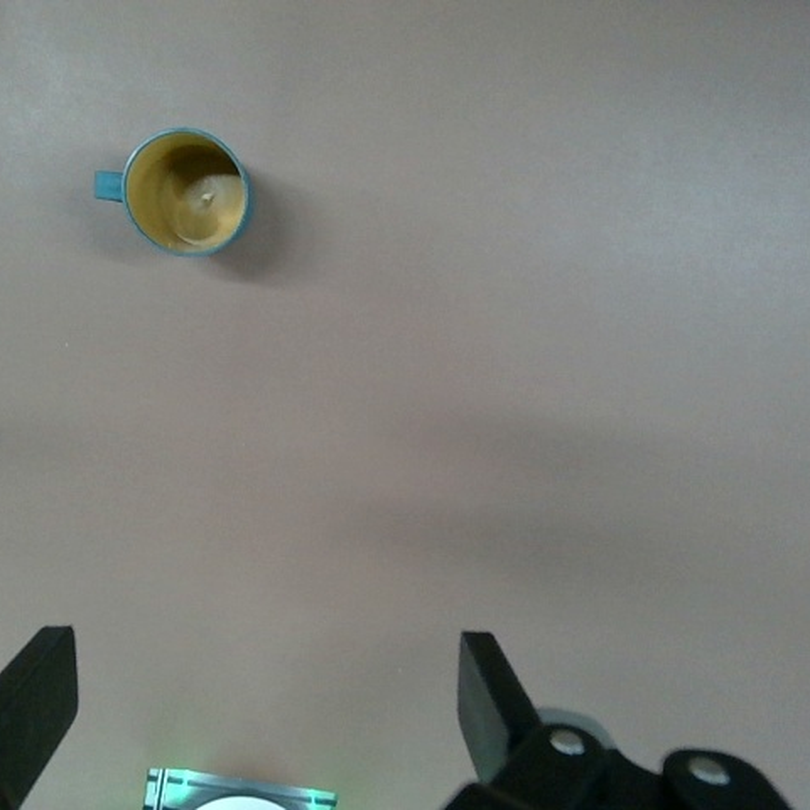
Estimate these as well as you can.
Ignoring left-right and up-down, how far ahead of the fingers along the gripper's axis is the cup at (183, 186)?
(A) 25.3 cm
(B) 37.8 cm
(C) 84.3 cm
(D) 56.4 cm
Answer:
B
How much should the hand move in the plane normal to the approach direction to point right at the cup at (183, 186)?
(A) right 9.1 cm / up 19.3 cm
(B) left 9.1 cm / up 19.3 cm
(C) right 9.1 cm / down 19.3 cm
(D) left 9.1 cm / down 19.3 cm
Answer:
B
